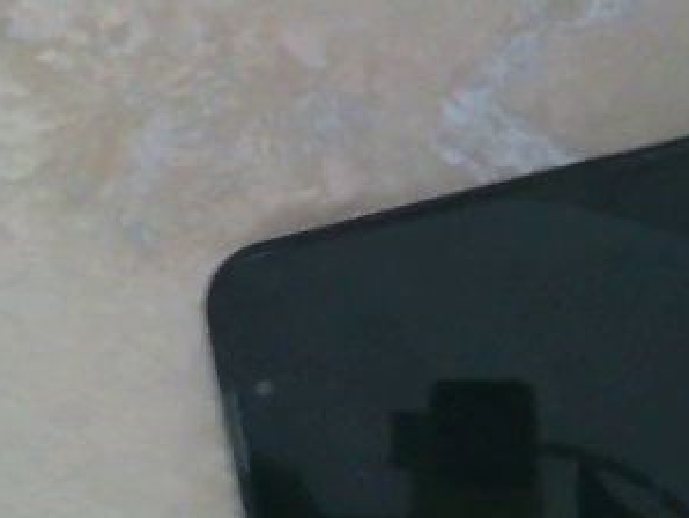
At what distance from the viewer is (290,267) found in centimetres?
18.9

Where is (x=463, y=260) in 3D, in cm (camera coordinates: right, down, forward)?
(2.4, 0.0, 18.5)

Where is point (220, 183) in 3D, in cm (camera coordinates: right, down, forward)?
(-2.8, -1.7, 20.6)

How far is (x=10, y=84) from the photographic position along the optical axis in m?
0.218

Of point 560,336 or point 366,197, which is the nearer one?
point 560,336

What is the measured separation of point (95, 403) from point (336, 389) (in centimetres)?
5.6

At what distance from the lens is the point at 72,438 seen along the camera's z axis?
19.8cm

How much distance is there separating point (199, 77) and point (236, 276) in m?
0.052

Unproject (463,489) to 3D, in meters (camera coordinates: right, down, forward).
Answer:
(0.023, 0.044, 0.176)

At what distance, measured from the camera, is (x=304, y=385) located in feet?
0.603

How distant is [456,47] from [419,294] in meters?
0.059

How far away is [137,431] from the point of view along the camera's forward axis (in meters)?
0.197

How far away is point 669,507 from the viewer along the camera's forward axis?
0.560 feet

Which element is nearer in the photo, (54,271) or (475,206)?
(475,206)

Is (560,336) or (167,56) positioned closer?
(560,336)

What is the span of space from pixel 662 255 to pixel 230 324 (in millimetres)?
87

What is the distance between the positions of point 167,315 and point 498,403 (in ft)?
0.243

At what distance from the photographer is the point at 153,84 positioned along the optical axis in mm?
213

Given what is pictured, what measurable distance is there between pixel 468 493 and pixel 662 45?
0.342 feet

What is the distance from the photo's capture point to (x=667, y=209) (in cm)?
18.1

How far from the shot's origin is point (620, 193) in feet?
0.602
